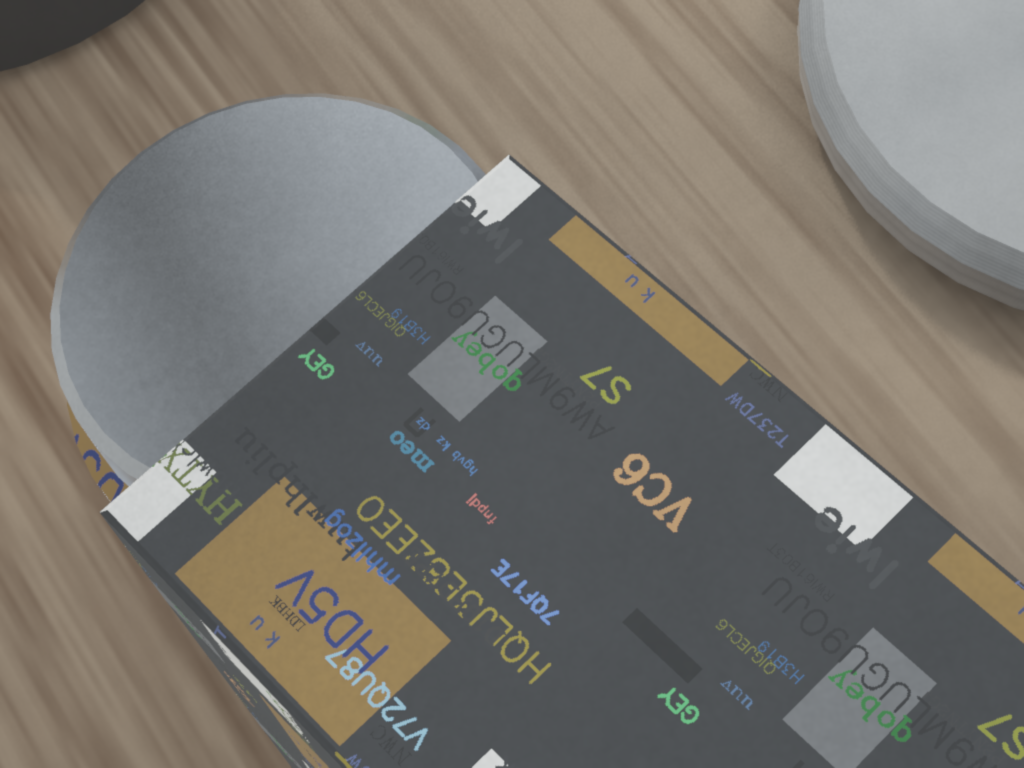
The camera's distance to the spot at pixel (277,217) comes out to thirty-one centimetres.
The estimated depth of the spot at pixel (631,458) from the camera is twenty-one centimetres.
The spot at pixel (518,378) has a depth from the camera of twenty-two centimetres.
